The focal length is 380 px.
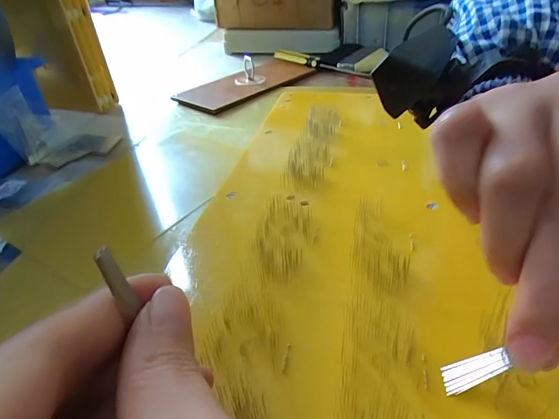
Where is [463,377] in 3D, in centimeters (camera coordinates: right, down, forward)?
(6.0, 5.5, 12.0)

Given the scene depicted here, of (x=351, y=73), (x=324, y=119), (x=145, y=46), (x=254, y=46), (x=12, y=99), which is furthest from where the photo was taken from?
(x=145, y=46)

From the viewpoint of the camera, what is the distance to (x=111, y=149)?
39.6 centimetres

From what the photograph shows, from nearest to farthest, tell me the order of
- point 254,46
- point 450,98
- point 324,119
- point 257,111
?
1. point 450,98
2. point 324,119
3. point 257,111
4. point 254,46

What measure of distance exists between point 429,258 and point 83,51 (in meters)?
0.439

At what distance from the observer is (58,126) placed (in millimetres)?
412

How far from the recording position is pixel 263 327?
0.146 m

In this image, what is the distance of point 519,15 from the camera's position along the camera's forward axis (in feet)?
0.731

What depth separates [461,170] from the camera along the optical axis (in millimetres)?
109

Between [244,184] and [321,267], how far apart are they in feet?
0.282

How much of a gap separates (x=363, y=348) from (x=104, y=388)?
0.086 metres

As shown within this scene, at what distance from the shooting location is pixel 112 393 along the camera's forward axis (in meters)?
0.087

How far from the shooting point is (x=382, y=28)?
583 mm

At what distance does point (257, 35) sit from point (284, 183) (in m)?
0.473

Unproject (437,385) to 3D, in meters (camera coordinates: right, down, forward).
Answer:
(0.053, 0.058, 0.122)

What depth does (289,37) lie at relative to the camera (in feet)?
2.028

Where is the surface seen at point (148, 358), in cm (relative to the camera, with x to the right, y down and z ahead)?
(-3.0, 3.4, 9.1)

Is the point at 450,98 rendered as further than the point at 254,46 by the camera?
No

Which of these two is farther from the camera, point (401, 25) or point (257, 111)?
point (401, 25)

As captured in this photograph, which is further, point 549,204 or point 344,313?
point 344,313

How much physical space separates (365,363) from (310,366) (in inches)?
0.77

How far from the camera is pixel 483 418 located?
0.111m
